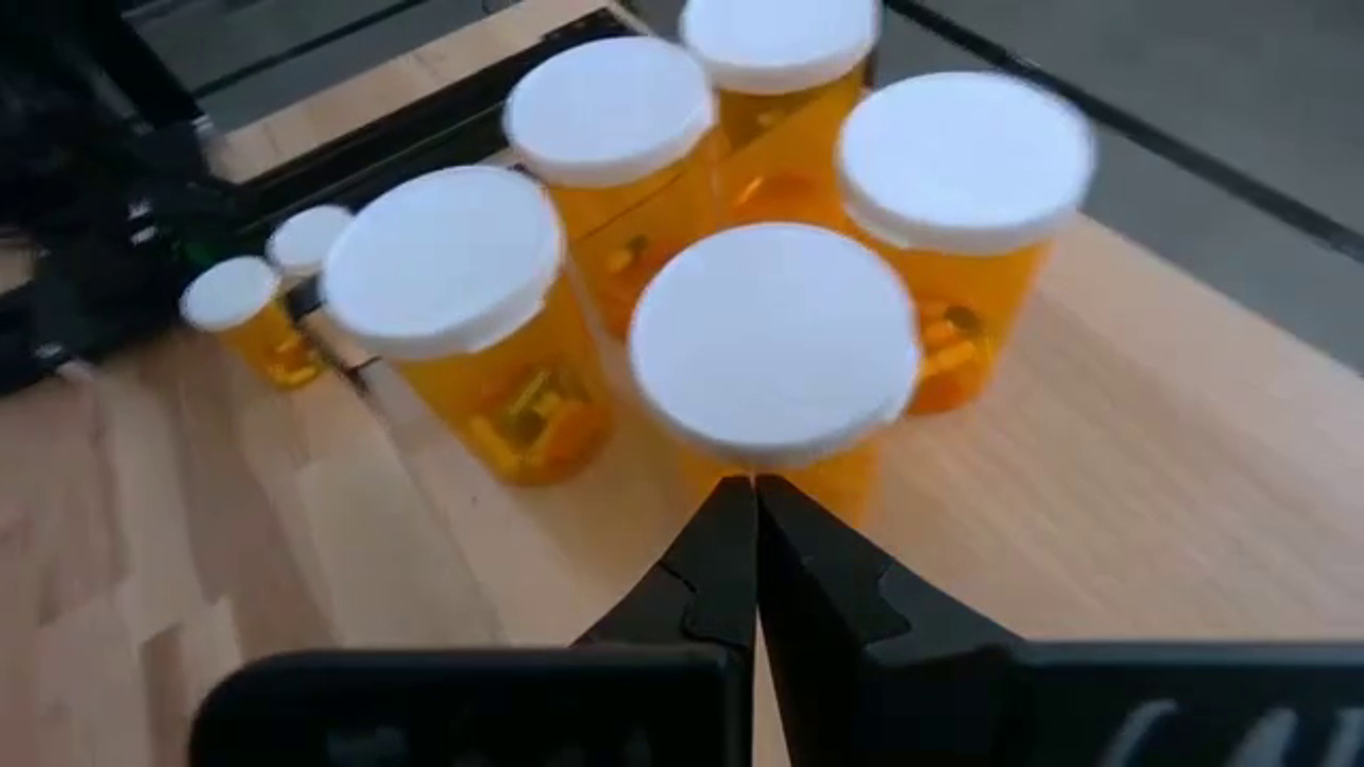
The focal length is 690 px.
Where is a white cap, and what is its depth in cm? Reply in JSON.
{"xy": [774, 348], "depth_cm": 10.9}
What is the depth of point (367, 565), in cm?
32.9
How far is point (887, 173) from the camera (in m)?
0.124
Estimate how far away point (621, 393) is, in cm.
18.1
